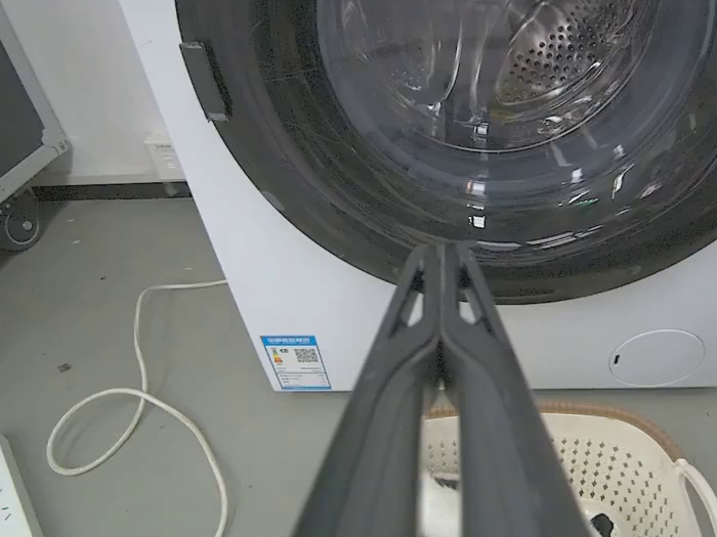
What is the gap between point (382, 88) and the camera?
439 mm

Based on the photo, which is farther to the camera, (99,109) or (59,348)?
(99,109)

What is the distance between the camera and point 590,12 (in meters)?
0.37

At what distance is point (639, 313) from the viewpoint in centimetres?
51.8

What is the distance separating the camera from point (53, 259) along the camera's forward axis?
3.795 ft

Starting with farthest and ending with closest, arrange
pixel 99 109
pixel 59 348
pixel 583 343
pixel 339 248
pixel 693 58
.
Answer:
1. pixel 99 109
2. pixel 59 348
3. pixel 583 343
4. pixel 339 248
5. pixel 693 58

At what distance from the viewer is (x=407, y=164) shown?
0.47m

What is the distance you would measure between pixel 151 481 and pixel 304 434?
0.633ft

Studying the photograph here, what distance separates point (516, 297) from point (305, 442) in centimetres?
36.1

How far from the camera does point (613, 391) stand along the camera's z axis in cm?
64.0

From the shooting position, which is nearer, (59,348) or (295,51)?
(295,51)

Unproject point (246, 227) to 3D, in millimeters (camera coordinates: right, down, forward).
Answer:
(-111, -42, 530)

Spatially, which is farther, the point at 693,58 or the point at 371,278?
the point at 371,278

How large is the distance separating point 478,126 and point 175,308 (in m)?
0.69

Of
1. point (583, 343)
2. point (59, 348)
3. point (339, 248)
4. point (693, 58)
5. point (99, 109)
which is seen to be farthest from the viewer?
point (99, 109)

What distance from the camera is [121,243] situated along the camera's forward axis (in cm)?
115.1

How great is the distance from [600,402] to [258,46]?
1.888 ft

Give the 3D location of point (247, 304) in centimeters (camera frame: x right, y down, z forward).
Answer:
(-12.3, 4.0, 60.5)

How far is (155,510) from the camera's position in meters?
0.66

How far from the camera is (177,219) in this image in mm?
1190

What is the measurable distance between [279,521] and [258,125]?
45.1cm

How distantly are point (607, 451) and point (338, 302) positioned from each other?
326 millimetres

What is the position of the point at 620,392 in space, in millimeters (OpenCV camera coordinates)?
(350, 171, 637)
